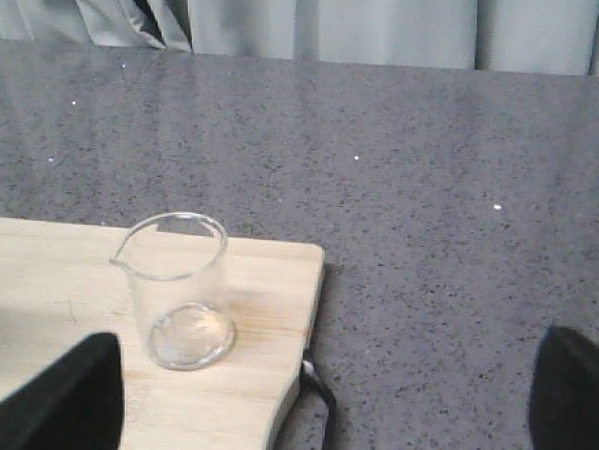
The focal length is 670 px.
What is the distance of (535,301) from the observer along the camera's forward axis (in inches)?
15.14

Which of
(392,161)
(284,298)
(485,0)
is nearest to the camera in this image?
(284,298)

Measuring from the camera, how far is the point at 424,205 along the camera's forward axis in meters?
0.467

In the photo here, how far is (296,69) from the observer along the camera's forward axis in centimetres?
66.7

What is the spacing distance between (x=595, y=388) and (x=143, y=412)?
25.3 cm

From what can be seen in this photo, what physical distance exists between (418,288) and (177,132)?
266mm

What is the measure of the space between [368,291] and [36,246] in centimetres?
19.9

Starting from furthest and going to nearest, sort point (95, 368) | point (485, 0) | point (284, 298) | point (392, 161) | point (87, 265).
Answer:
point (485, 0), point (392, 161), point (87, 265), point (284, 298), point (95, 368)

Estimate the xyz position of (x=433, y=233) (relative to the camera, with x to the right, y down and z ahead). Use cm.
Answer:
(8.9, 0.6, 44.0)

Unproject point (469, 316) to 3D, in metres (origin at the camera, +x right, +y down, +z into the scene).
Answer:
(0.096, 0.051, 0.377)

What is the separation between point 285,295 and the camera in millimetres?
370

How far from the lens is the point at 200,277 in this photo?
30.6cm

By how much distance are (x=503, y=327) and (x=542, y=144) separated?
22.2 cm

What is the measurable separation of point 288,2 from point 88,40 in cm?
22.4

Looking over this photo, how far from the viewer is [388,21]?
0.648m

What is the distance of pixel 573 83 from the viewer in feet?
2.064

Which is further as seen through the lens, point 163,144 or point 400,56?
point 400,56

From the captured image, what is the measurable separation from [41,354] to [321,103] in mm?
345

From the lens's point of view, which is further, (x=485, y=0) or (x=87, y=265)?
(x=485, y=0)

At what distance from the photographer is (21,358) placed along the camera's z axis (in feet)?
1.115

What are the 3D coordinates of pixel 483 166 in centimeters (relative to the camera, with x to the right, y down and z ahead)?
(14.2, -4.5, 50.9)

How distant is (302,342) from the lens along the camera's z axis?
34.2 centimetres

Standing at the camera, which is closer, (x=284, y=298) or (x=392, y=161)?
(x=284, y=298)
